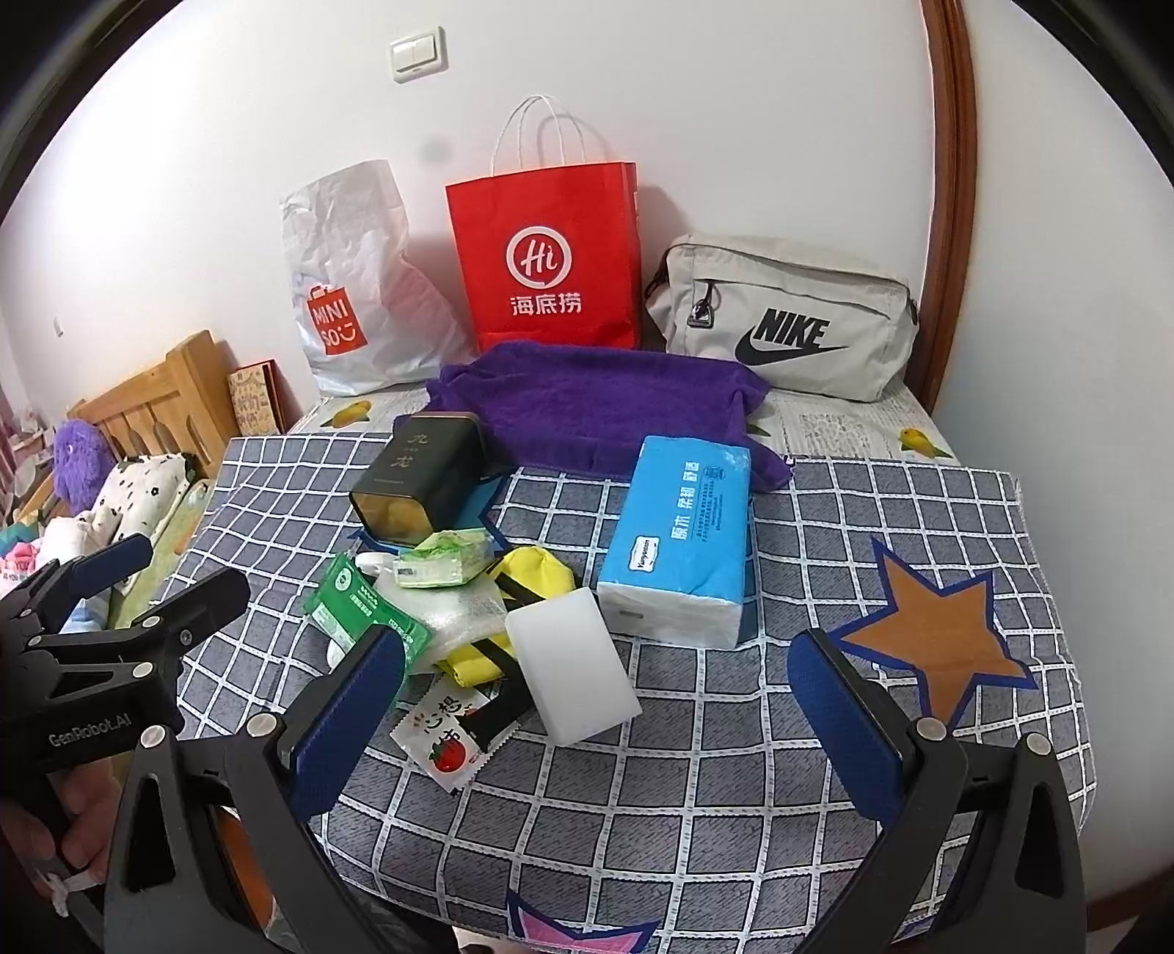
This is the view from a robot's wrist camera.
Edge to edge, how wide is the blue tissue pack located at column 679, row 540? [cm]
8.8 cm.
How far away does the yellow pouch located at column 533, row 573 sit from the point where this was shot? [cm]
30.6 cm.
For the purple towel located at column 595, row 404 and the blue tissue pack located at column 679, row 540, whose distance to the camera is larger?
The purple towel.
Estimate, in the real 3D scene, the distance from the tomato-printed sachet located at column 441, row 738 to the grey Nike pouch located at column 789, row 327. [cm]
54.0 cm.
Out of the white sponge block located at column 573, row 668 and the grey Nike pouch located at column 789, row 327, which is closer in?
The white sponge block.
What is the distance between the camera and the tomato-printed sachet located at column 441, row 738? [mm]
239 mm.
